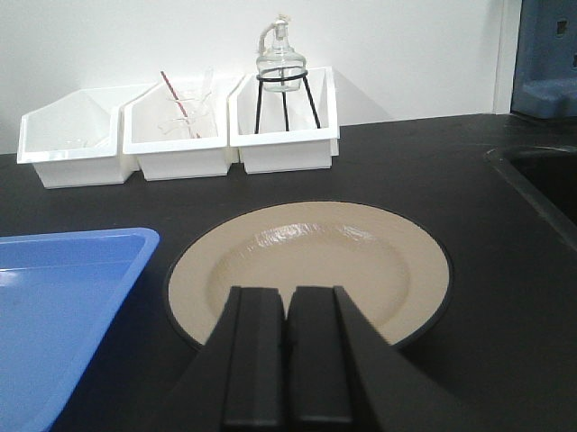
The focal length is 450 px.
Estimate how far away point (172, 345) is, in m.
0.363
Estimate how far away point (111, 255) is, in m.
0.477
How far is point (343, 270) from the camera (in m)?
0.388
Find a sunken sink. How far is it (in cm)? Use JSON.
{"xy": [541, 180], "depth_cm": 56.2}
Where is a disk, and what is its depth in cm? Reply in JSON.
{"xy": [306, 256], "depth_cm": 41.0}
